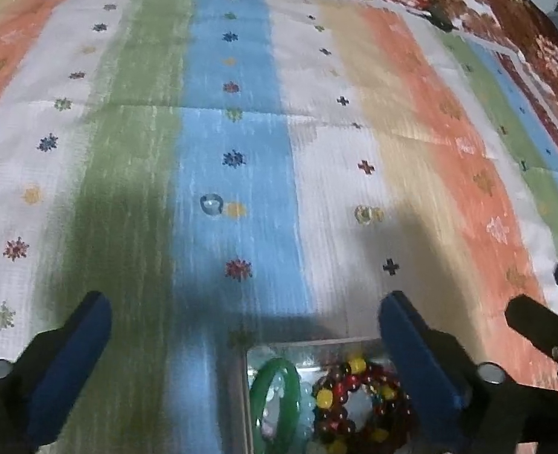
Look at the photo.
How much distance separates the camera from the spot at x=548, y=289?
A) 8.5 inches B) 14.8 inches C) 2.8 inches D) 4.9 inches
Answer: B
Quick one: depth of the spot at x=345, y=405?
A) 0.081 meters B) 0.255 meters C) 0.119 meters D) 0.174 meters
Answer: B
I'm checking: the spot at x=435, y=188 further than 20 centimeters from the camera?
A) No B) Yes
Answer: B
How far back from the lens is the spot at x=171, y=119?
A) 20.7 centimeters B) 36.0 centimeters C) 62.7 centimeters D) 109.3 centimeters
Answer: B
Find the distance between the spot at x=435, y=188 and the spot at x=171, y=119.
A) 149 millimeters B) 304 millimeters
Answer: B
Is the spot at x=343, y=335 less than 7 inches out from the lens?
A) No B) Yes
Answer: A
